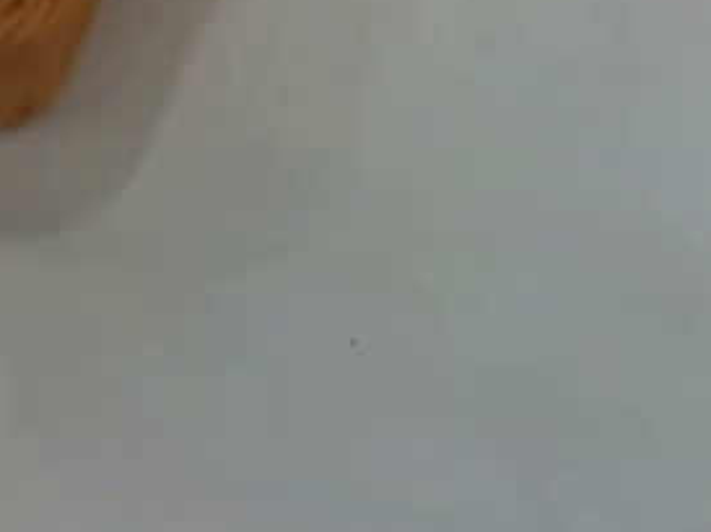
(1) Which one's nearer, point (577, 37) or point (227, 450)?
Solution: Point (227, 450).
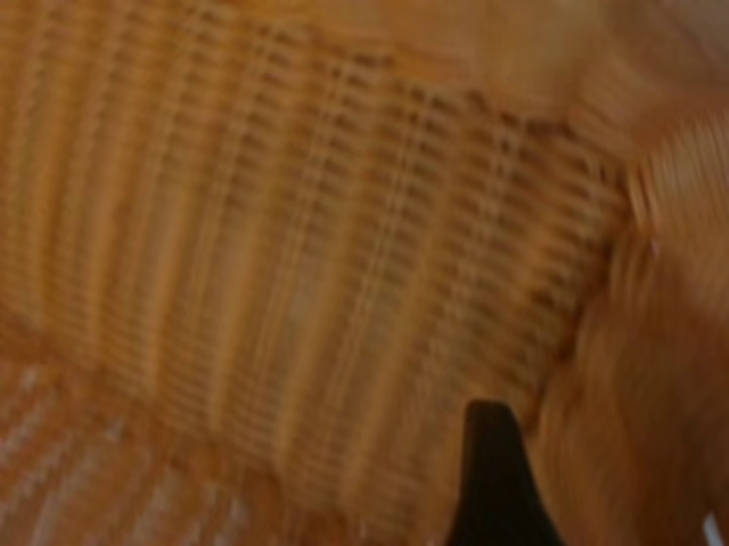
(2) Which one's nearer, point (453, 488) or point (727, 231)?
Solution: Point (727, 231).
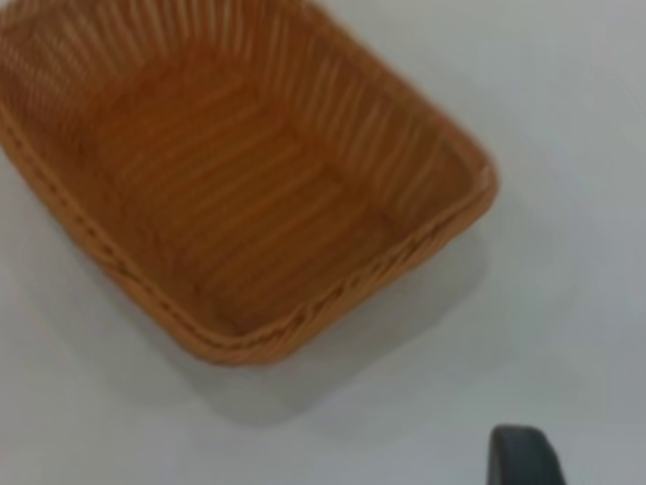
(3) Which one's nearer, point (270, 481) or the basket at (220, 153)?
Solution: Point (270, 481).
